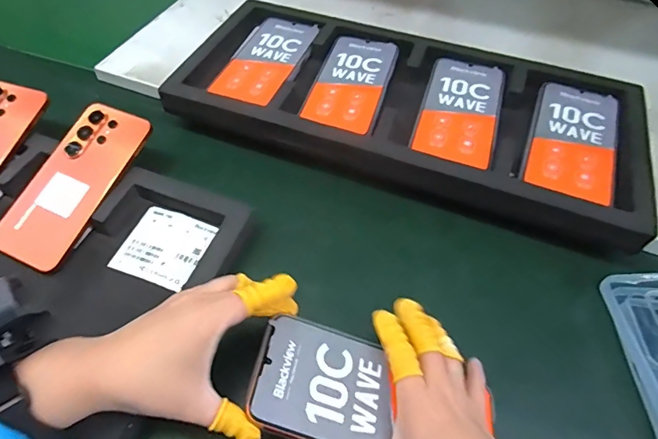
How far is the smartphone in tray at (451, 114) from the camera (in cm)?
46.0
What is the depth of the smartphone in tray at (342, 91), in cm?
48.9
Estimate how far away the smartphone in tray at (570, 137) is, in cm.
43.2
